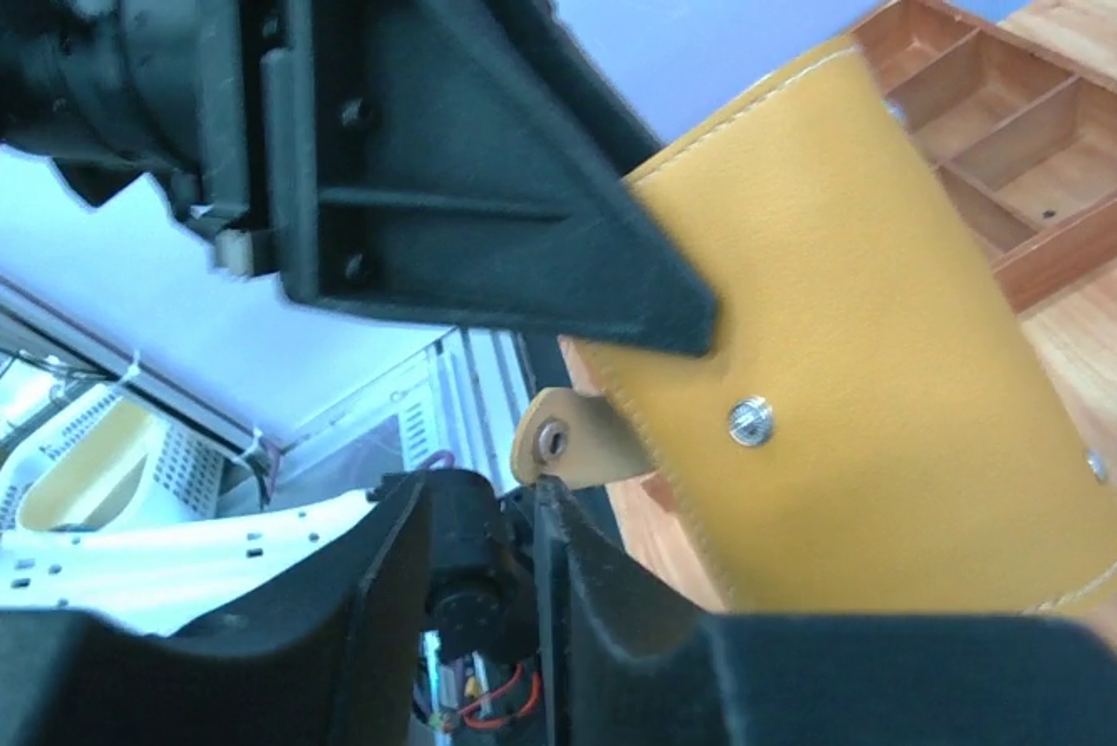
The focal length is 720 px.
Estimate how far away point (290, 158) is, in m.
0.135
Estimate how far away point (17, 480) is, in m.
0.846
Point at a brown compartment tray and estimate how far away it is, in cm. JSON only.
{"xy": [1079, 166], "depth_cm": 43.3}
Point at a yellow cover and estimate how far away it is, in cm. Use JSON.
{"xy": [920, 502], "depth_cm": 12.3}
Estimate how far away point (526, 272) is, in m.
0.141
